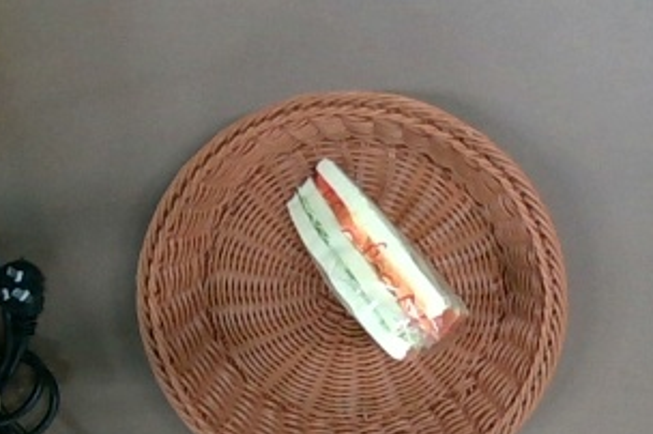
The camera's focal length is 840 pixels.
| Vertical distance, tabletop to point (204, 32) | 0 mm. |
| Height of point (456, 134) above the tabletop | 56 mm. |
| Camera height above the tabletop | 594 mm. |
